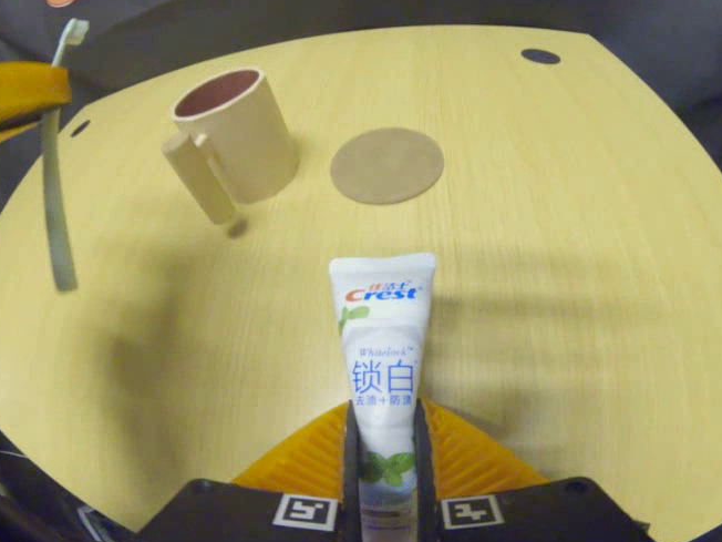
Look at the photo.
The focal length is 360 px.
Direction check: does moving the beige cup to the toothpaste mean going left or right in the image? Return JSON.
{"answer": "right"}
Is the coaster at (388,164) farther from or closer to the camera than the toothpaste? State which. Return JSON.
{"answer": "farther"}
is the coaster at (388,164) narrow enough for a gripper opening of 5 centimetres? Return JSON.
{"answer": false}
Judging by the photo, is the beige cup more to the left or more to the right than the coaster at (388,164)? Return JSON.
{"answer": "left"}
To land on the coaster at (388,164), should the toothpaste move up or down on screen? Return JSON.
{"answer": "up"}
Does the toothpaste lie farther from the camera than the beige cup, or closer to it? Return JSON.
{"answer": "closer"}
